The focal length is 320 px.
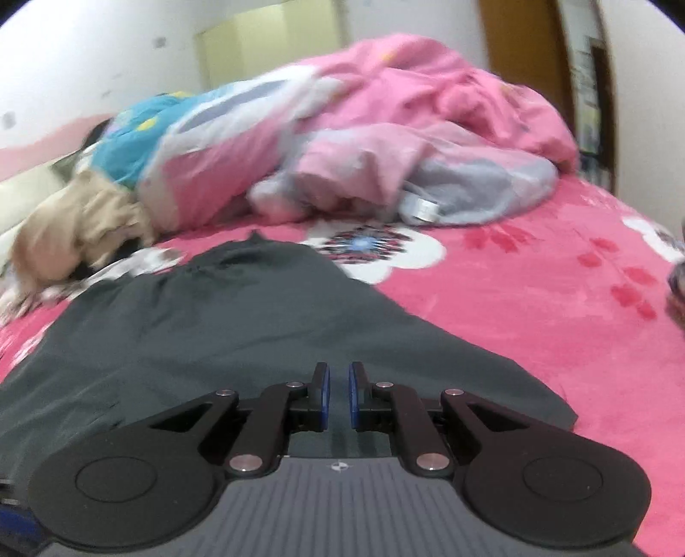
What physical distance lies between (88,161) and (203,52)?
1585 mm

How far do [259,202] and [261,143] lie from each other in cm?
11.9

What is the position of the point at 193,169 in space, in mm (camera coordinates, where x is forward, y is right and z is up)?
(567, -297, 254)

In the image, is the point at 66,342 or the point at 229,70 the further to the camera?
the point at 229,70

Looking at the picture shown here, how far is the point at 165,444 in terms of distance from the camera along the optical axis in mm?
58

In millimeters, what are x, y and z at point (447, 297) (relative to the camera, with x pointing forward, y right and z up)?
(304, 106, -2)

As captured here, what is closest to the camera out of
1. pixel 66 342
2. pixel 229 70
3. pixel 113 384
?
pixel 113 384

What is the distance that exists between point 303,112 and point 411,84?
0.938 ft

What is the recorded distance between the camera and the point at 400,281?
13.67 inches

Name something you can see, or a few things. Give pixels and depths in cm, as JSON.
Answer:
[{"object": "garment", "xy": [223, 343], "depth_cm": 26.3}, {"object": "beige cloth", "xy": [81, 219], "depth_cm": 49.1}]

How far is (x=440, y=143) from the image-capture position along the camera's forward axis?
477 millimetres

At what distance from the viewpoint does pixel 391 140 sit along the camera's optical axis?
44.3 cm

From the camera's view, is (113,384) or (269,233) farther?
(269,233)

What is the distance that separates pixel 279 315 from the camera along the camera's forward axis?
297 millimetres

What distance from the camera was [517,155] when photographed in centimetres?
52.5

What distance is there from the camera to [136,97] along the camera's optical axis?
4.142 feet

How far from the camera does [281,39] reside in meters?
1.571

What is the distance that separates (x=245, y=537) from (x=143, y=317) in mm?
357
